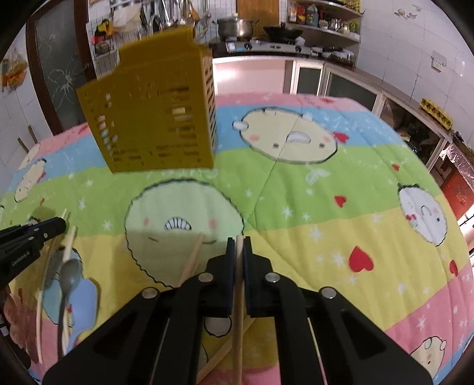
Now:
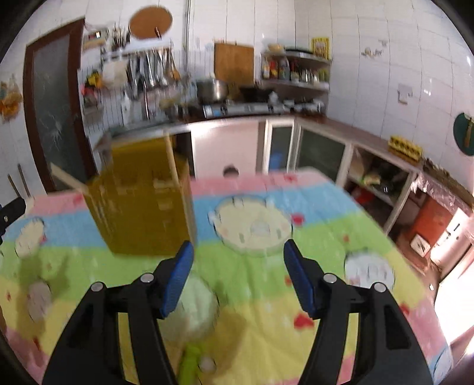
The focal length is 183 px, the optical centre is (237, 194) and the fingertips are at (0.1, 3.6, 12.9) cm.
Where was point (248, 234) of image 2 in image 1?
[283, 141]
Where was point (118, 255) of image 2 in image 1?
[118, 173]
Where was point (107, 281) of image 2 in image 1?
[99, 202]
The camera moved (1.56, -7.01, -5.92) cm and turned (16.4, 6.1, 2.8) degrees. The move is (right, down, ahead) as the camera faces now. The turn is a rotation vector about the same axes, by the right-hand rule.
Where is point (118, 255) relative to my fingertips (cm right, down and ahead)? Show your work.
Match in image 1: (118, 173)
Lens distortion: too large to triangulate
Depth by eye ~ 24.7 cm
Right of the camera ~ -19.9 cm
Down from the camera ~ 10.3 cm
From the fingertips = (right, down, depth) - fingertips = (-19.9, 10.3, 24.7) - (0.1, 3.6, 12.9) = (-20.0, 6.7, 11.8) cm
Between the fingers? no
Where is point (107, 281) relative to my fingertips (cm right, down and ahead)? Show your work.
Match in image 1: (99, 202)
Lens distortion: too large to triangulate
Depth by eye ~ 20.4 cm
Right of the camera ~ -20.1 cm
Down from the camera ~ 13.5 cm
From the fingertips = (right, down, depth) - fingertips = (-20.1, 13.5, 20.4) - (0.1, 3.6, 12.9) = (-20.2, 9.9, 7.5) cm
Between the fingers? no
